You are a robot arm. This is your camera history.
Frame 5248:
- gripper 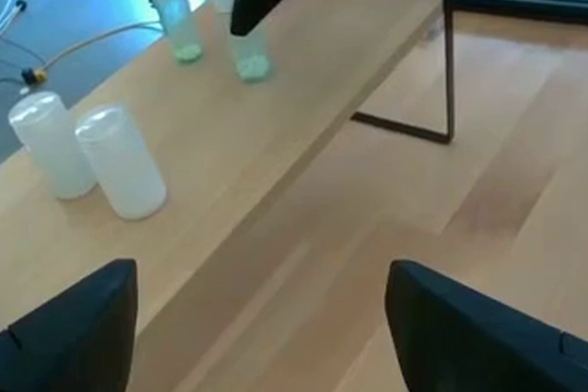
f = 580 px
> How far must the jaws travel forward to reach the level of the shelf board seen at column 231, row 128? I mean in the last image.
approximately 10.4 inches
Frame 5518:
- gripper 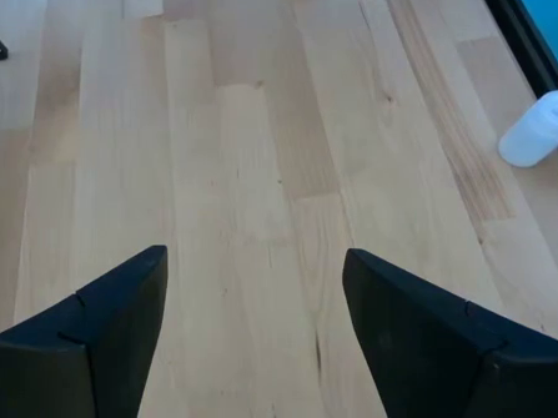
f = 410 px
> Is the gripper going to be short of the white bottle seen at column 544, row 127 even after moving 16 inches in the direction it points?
no
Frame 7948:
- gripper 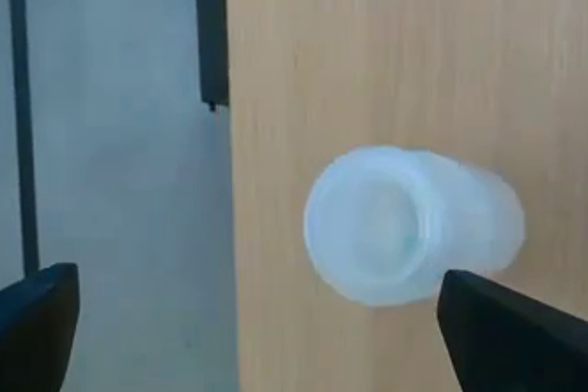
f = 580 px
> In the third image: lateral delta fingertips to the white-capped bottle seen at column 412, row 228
1.1 inches right
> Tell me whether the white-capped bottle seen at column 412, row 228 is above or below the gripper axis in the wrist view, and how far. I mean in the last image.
0.5 inches up
